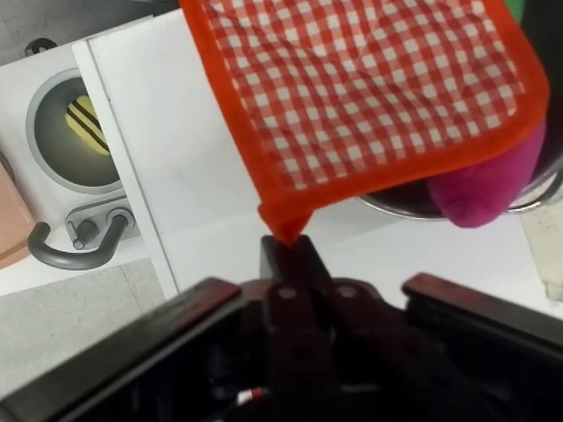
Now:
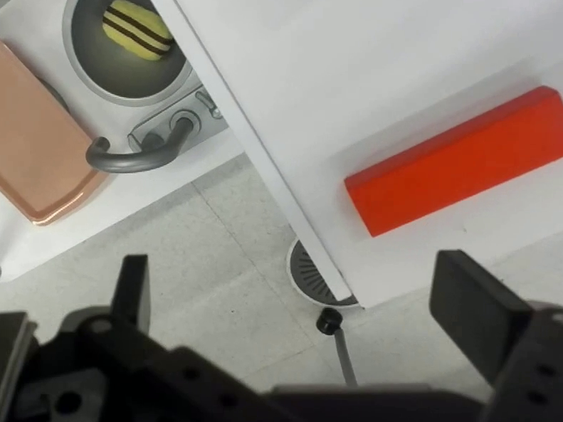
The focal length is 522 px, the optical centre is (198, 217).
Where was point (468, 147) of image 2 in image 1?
hidden
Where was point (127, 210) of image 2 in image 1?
[48, 278]
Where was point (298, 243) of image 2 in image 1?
hidden
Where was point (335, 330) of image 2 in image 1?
hidden
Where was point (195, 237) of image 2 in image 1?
[99, 288]
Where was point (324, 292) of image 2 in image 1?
hidden
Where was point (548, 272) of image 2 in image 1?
hidden
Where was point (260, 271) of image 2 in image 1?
hidden
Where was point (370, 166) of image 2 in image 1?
hidden
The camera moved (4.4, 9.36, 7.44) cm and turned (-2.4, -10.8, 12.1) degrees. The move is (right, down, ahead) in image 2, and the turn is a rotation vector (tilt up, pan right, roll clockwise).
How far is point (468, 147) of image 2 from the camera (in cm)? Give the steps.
Match in image 1: hidden, so can't triangulate
Estimated depth ≈ 22.5 cm
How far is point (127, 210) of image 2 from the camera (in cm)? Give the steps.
Match in image 1: (48, 278)
Lens distortion: small
Without the rotation = (48, 278) rotated by (2.4, 10.8, -12.1) degrees = (163, 273)
Shift in y = 273 − 210 = 63 px
Pixels from centre = 273 − 217 = 56 px
Depth = (focal length × move down − pixels from centre × move ahead) / shift = (522 × 9.36 − 56 × 7.44) / 63 = (4885.92 − 416.64) / 63 = 4469.28 / 63 = 70.9 cm
